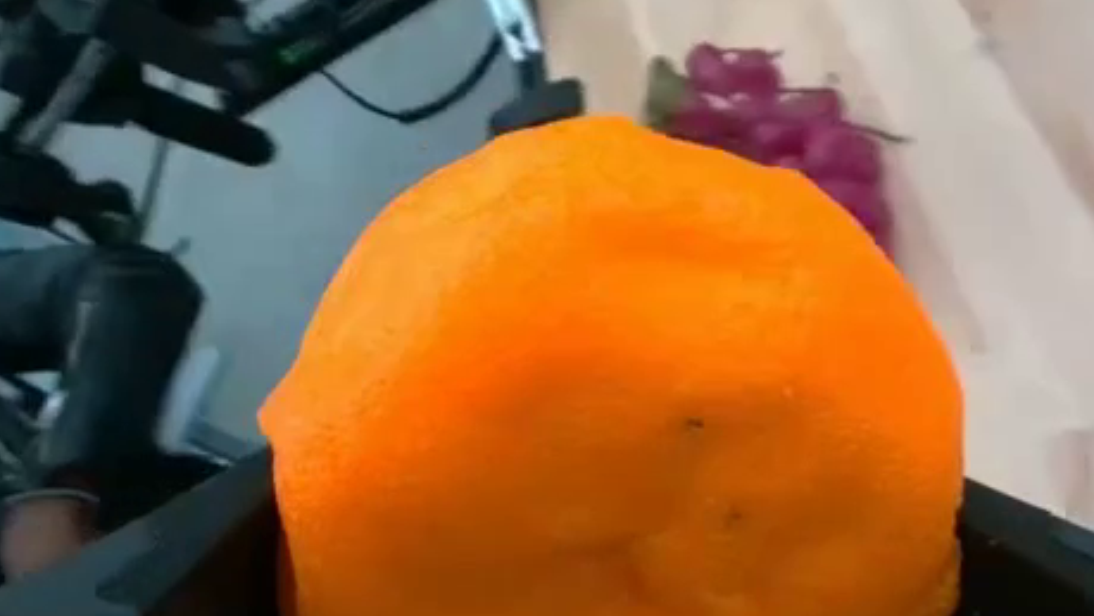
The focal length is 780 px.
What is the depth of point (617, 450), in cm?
6.8
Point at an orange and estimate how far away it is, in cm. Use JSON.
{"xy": [612, 415], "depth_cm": 6.8}
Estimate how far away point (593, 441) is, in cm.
6.8
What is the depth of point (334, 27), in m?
0.59
